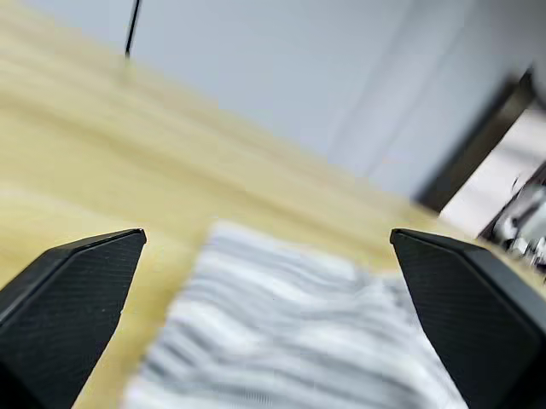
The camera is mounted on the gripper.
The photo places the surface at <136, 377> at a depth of 9 cm.
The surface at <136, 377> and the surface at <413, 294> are 10 cm apart.
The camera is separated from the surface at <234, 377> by 11 cm.
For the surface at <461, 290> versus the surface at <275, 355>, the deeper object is the surface at <275, 355>.
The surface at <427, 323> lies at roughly 8 cm from the camera.
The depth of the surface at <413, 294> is 9 cm.
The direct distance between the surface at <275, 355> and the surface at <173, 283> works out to 6 cm.
